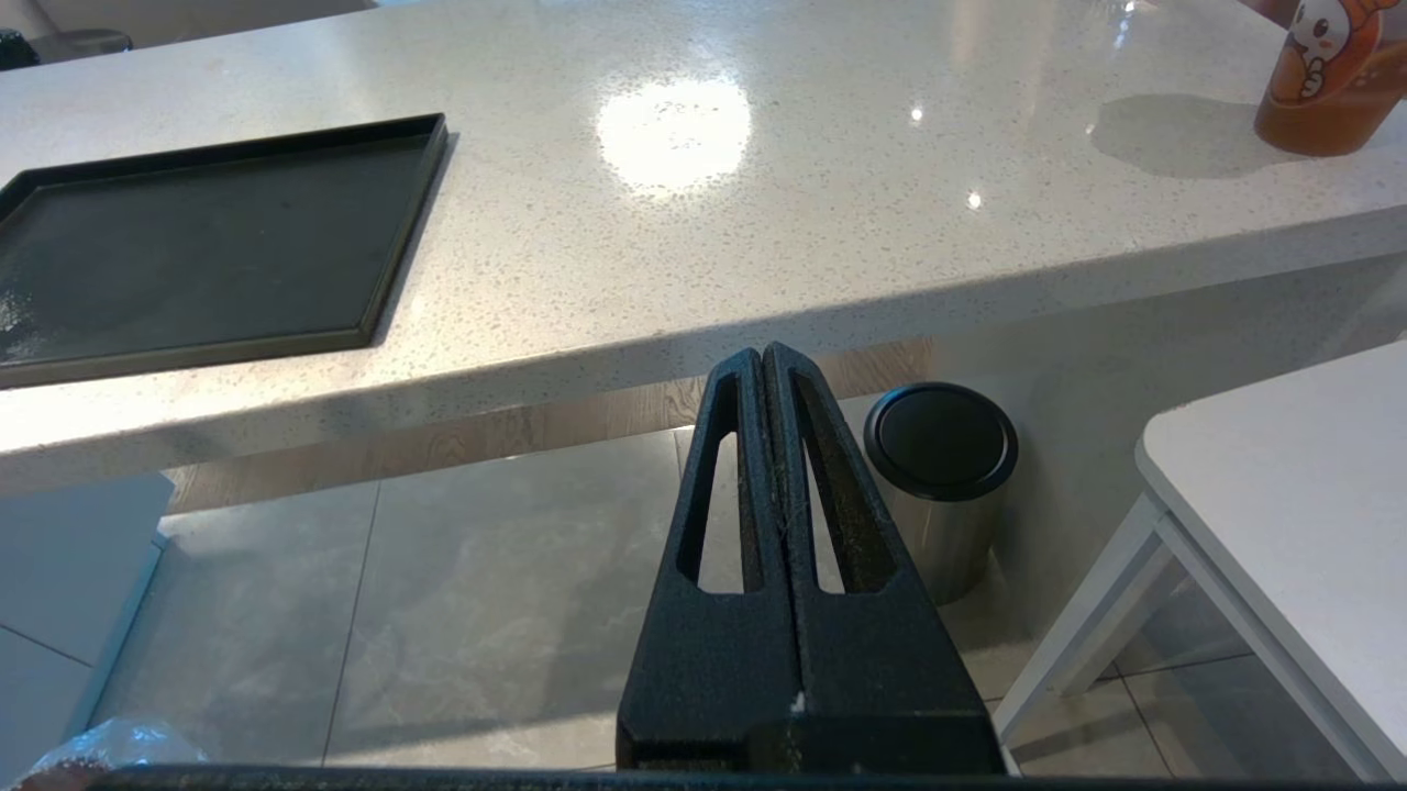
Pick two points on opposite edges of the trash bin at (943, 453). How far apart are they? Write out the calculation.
Actual size ≈ 26.4 cm
Opposite edges: (911, 385), (989, 548)
Size in pixels = sqrt((989 - 911)^2 + (548 - 385)^2) = 181 px
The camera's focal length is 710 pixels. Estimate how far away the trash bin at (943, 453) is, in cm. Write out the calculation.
Depth = focal length * actual size / size in pixels = 710 * 26.4 / 181 = 103.6 cm
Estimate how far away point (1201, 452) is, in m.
0.44
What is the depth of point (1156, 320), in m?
0.67
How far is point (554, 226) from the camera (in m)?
0.47
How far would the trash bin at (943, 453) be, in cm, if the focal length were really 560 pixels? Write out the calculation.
Depth = focal length * actual size / size in pixels = 560 * 26.4 / 181 = 81.7 cm
